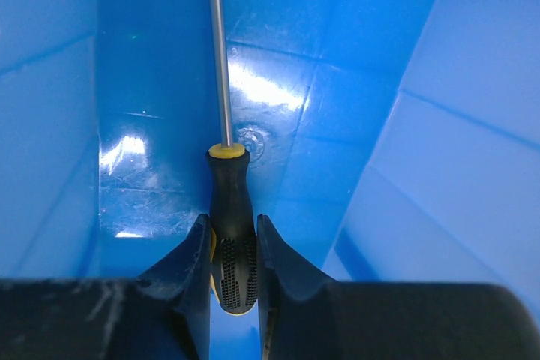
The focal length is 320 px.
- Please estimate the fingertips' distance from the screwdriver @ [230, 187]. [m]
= 0.020
